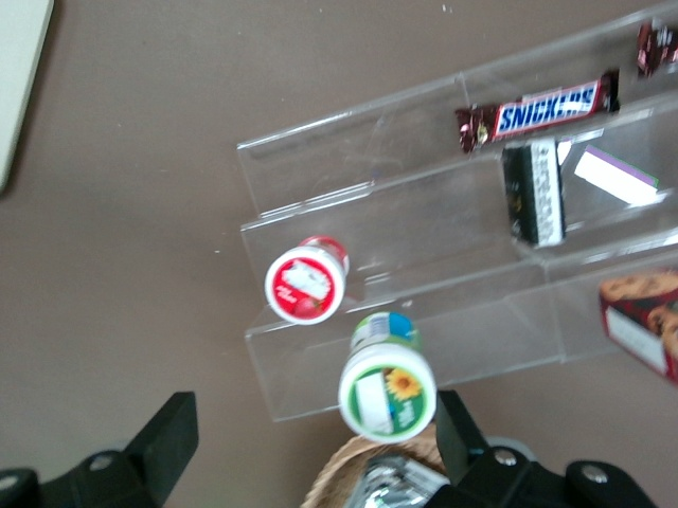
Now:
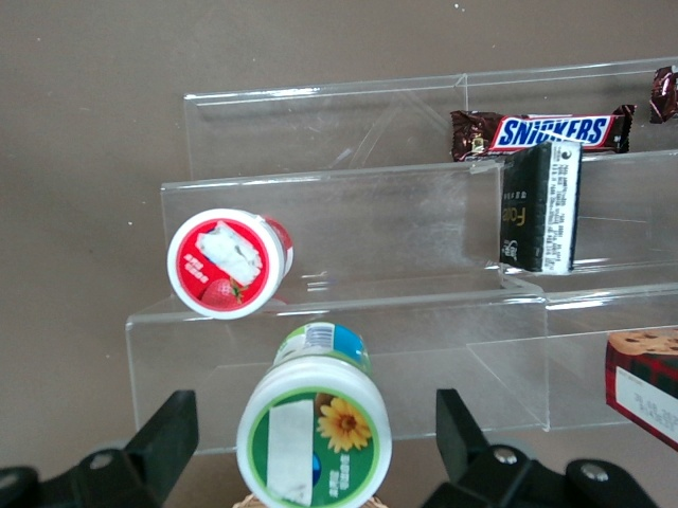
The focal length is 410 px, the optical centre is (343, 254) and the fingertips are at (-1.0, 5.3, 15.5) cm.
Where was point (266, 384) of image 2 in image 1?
[350, 367]
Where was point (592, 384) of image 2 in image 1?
[594, 322]
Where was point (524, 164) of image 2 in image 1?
[514, 161]
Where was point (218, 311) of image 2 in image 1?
[307, 319]
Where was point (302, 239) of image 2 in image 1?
[353, 246]
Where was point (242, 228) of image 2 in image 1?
[310, 261]
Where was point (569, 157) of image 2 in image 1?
[547, 152]
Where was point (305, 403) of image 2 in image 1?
[376, 375]
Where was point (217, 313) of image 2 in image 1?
[307, 321]
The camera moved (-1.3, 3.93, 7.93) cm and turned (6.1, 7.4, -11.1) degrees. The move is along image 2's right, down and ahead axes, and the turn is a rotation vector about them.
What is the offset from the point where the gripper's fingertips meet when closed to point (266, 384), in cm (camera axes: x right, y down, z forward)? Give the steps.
Same point in image 1: (350, 367)
Lens distortion: small
Corrected for the turn = (350, 367) rotated by (-6.1, -7.4, 11.1) degrees = (269, 411)
Shift in y = 411 - 384 = 27 px
Pixels from centre = 411 - 254 = 157 px
Depth = (focal length * move down - pixels from centre * move ahead) / shift = (410 * 3.93 - 157 * 7.93) / 27 = (1611.3 - 1245.01) / 27 = 366.29 / 27 = 13.6 cm
Right of the camera = (x - centre x) * depth / focal length = (266 - 343) * 13.6 / 410 = -2.6 cm
Down from the camera = (y - centre y) * depth / focal length = (384 - 254) * 13.6 / 410 = 4.3 cm
Offset = (right, down, depth) - fingertips = (-2.6, 4.3, 13.6) - (-1.0, 5.3, 15.5) = (-1.6, -1.0, -1.9) cm
Is that point where the fingertips would close? maybe
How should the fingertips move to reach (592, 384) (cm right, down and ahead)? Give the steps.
Same point in image 1: (594, 322)
Lens distortion: small
Corrected for the turn = (594, 322) rotated by (-6.1, -7.4, 11.1) degrees = (512, 403)
Shift in x = 512 - 592 = -80 px
Pixels from centre = 512 - 343 = 169 px
Depth = (focal length * move right - pixels from centre * move ahead) / shift = (410 * (-1.3) - 169 * 7.93) / (-80) = (-533 - 1340.17) / (-80) = -1873.17 / (-80) = 23.4 cm
Right of the camera: about 14.4 cm
Down from the camera: about 7.5 cm
Offset = (right, down, depth) - fingertips = (14.4, 7.5, 23.4) - (-1.0, 5.3, 15.5) = (15.4, 2.2, 7.9) cm
Is that point where the fingertips would close? no
